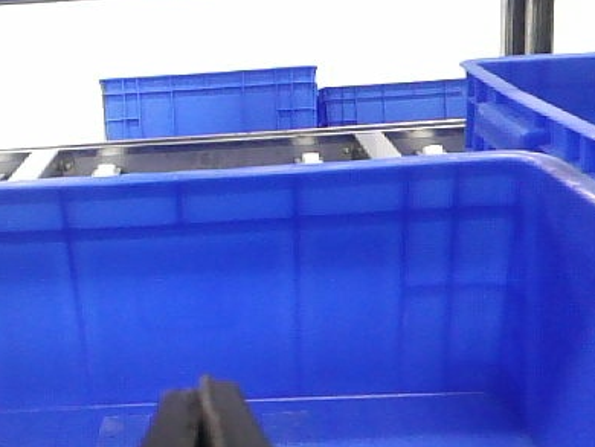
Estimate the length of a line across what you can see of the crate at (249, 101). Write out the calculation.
True span ≈ 42.3 cm
Opposite edges: (104, 110), (314, 96)
Span in the image = √((314 - 104)² + (110 - 96)²) = 210 px
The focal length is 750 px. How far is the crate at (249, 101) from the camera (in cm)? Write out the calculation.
Distance = focal length × true span / span in the image = 750 × 42.3 / 210 = 151.1 cm
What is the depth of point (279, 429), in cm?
46.7
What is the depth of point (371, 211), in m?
0.45
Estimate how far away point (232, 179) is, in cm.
44.1
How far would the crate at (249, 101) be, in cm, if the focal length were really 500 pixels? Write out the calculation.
Distance = focal length × true span / span in the image = 500 × 42.3 / 210 = 100.7 cm
